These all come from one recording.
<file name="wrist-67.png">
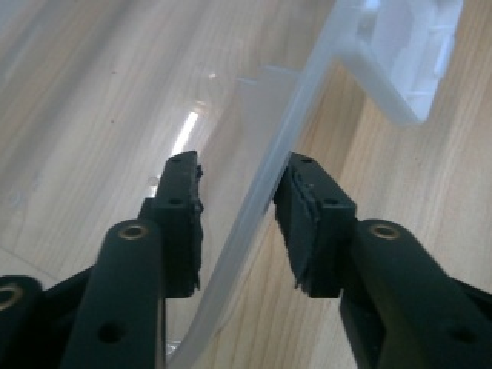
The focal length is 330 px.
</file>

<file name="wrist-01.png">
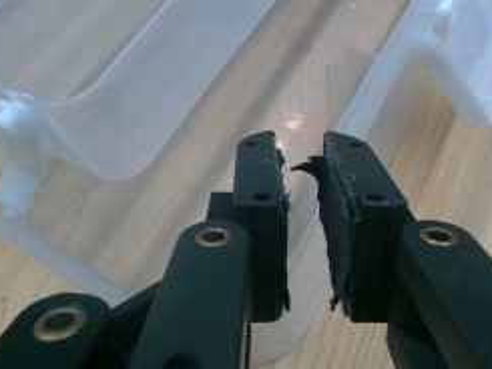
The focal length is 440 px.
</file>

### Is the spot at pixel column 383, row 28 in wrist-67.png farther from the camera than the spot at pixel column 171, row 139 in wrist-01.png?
No

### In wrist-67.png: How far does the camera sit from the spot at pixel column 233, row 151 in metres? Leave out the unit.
0.19

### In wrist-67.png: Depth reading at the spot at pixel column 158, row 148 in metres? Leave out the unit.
0.20

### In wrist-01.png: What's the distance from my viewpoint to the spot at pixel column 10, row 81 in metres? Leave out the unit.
0.32

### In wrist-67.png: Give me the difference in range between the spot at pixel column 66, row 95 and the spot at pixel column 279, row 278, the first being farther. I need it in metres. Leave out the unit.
0.04

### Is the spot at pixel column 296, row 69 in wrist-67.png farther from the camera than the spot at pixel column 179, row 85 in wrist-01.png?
No

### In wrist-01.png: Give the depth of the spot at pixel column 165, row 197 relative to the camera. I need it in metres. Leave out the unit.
0.24

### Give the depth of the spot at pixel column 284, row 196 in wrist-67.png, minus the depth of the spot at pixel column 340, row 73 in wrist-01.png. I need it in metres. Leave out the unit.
-0.16

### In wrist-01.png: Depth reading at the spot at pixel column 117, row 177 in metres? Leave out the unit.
0.25

